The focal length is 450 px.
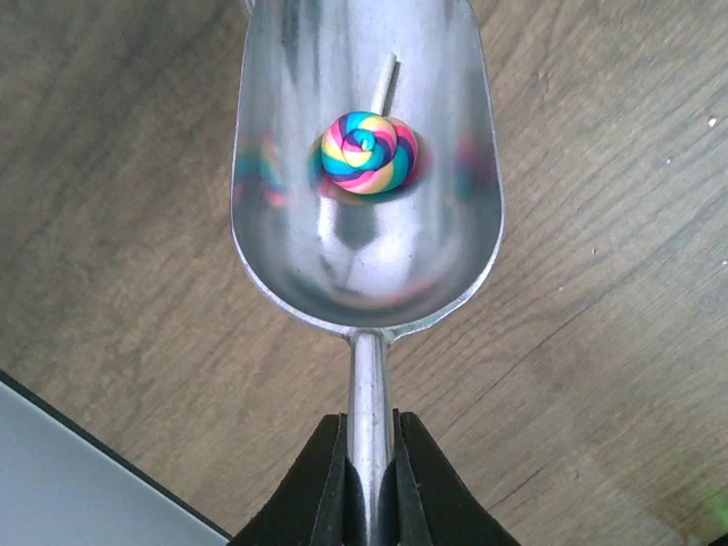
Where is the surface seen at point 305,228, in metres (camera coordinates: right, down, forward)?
(-0.014, -0.011, 0.099)

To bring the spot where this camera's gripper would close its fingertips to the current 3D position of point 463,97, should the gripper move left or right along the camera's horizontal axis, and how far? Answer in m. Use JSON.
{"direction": "right", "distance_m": 0.022}

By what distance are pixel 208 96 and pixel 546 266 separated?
19.6 cm

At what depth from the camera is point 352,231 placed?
101 millimetres

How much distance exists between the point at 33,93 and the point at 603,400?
0.355m

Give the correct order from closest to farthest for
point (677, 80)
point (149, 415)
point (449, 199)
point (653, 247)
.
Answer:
point (449, 199)
point (677, 80)
point (653, 247)
point (149, 415)

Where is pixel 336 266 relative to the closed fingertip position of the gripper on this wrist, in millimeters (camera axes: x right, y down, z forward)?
(-8, -37, 1)

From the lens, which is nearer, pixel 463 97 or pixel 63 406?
pixel 463 97

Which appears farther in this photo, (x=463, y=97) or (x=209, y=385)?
(x=209, y=385)

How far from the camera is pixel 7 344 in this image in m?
0.276

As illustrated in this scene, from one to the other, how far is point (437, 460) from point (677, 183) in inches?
8.69

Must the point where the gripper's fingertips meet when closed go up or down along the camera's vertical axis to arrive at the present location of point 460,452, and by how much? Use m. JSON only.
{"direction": "down", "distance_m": 0.075}

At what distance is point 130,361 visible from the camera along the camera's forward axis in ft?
0.898

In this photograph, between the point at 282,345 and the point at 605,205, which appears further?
the point at 282,345

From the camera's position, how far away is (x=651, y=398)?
257 mm

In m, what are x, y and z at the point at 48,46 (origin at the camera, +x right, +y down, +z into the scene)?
(-0.161, -0.116, 0.221)

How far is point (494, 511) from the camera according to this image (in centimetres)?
29.0

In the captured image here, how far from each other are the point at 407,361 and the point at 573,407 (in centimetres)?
10.3

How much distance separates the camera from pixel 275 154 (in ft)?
0.341

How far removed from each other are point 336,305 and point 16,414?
32.0 cm

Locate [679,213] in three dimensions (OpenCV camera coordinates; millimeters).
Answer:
(158, -32, 224)

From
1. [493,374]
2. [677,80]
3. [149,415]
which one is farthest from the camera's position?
[149,415]

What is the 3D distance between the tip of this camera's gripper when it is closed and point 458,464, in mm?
211

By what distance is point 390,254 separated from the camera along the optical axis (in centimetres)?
9.8

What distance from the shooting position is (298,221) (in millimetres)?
100

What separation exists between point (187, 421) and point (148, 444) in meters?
0.034

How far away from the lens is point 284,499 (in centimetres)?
6.0
